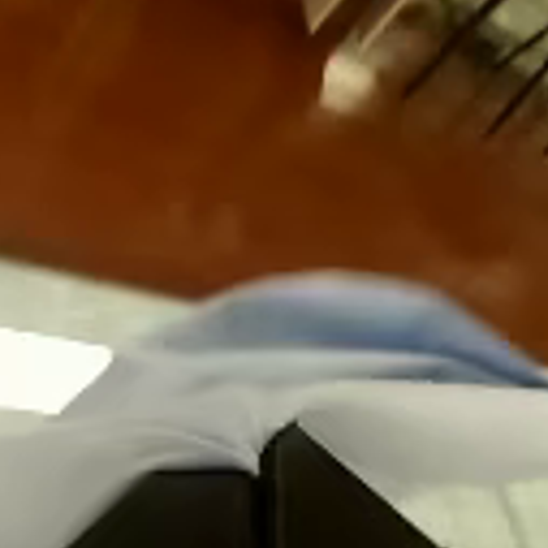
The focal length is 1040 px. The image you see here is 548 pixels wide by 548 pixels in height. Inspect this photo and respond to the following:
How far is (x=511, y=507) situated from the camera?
1.074 metres

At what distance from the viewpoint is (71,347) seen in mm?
803

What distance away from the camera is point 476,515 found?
3.379ft

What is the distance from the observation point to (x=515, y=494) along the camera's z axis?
1.097m

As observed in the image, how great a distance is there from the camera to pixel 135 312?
881 millimetres

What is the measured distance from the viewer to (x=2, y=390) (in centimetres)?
73.8

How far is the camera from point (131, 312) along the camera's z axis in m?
0.879
